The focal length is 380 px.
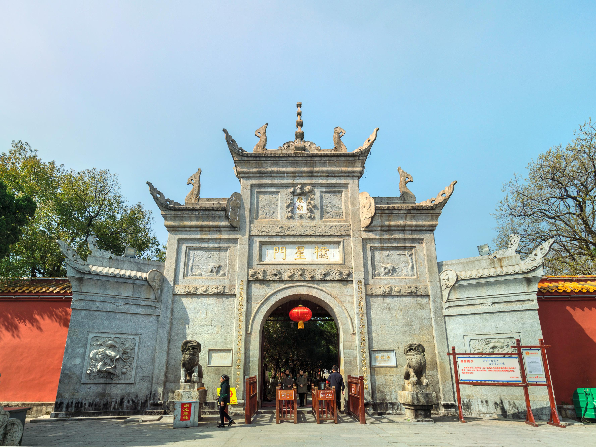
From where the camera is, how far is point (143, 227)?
64.6 feet

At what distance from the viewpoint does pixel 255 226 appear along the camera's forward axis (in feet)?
35.2

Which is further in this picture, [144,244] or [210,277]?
[144,244]

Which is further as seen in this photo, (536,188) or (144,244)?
(144,244)

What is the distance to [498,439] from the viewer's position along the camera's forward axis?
6.32 meters

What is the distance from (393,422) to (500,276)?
4421 millimetres

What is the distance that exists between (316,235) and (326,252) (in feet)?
1.85

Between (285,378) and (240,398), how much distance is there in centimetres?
179

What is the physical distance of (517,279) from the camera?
9.36 m

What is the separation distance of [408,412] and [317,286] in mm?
3631

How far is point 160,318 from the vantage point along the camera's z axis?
9906mm

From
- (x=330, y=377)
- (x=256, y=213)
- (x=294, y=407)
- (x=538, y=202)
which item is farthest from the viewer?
(x=538, y=202)

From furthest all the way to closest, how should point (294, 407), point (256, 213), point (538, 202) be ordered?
1. point (538, 202)
2. point (256, 213)
3. point (294, 407)

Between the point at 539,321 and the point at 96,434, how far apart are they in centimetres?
1002

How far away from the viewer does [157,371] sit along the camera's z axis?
9.47 m

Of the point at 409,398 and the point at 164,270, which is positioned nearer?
the point at 409,398

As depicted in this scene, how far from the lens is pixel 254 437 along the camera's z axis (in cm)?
632

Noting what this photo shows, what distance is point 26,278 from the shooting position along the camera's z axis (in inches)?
430

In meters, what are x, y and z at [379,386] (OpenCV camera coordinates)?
(2.04, 4.06, 9.41)

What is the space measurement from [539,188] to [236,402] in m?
14.2

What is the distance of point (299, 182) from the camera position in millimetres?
11244

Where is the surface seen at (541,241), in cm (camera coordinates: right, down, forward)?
(1005, 75, 1573)

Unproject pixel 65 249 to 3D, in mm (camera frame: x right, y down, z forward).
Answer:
(-5861, 649, 9404)
